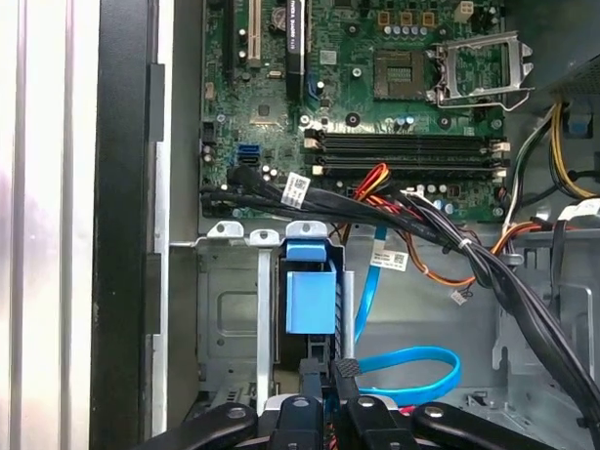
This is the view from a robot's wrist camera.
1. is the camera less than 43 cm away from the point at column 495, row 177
Yes.
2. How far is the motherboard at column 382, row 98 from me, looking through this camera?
31.4 cm.
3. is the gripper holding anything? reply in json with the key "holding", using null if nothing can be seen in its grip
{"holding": null}
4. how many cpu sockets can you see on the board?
there is one cpu socket.
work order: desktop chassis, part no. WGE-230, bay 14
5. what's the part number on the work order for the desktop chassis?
WGE-230
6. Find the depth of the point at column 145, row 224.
15.1 cm.
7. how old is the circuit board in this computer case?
can't tell from the photo
